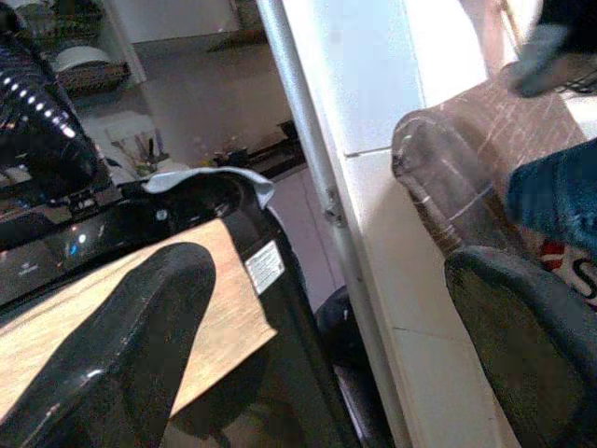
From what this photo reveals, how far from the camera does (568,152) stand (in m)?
0.234

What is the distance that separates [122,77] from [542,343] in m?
1.304

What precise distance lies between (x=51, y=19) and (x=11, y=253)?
0.766 metres

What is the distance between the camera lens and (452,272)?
9.9 centimetres

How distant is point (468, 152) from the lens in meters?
0.284

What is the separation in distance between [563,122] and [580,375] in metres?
0.485

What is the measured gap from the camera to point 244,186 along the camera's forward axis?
472mm

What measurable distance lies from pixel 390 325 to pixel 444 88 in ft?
1.062

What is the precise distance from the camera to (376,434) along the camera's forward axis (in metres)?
0.745

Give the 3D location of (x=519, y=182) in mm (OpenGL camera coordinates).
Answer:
(147, 29, -261)

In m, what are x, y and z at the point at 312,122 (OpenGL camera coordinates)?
(0.010, 0.125, -0.468)

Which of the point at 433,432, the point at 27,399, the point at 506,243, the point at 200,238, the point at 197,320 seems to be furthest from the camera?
the point at 433,432

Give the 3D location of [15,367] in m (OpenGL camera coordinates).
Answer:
(-0.194, -0.096, -0.253)

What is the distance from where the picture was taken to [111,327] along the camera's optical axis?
0.063 m

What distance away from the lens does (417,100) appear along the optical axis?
0.391 m

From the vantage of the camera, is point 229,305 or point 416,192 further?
point 229,305

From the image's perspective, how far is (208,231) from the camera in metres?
0.392

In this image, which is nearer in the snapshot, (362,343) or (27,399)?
(27,399)

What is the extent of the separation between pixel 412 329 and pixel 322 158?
264 millimetres

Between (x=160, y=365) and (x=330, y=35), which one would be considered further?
(x=330, y=35)

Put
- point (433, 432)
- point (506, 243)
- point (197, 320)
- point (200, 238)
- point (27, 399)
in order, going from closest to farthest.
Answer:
point (27, 399), point (197, 320), point (506, 243), point (200, 238), point (433, 432)

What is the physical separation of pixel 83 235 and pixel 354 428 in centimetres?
54.2

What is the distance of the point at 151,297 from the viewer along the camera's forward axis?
0.070 metres
